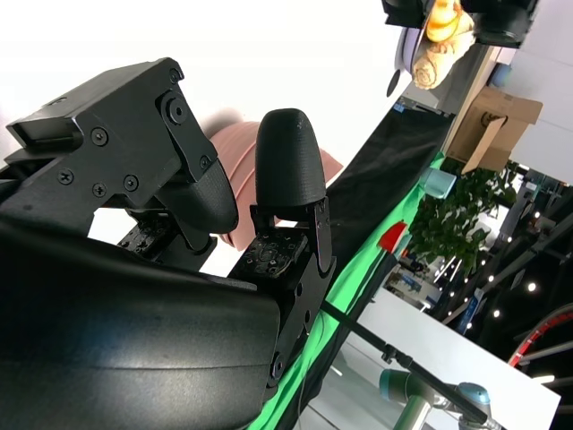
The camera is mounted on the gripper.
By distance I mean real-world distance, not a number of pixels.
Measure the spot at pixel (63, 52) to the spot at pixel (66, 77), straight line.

Approx. 1.3 cm

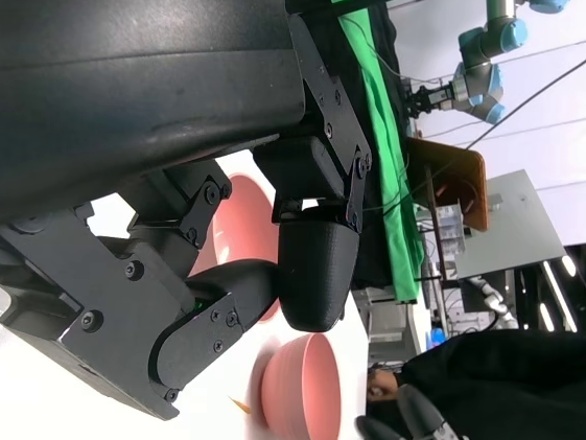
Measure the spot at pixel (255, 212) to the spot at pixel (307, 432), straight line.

Approx. 20.0 cm

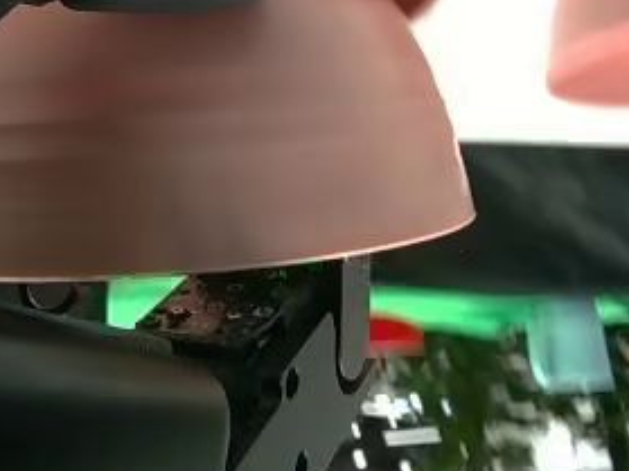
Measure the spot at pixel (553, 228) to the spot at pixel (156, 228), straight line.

Approx. 79.8 cm

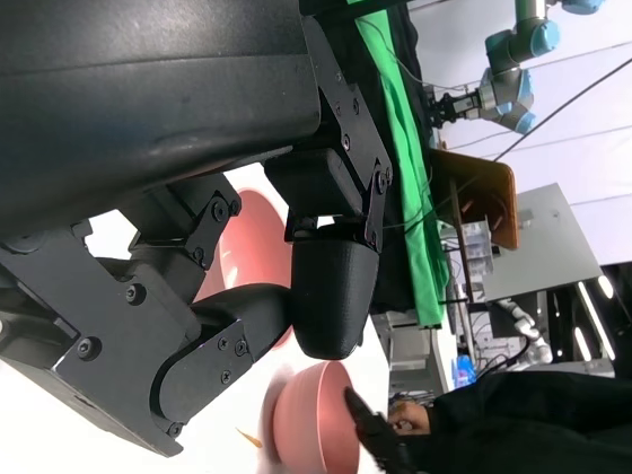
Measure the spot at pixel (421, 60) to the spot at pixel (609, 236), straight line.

Approx. 131.2 cm

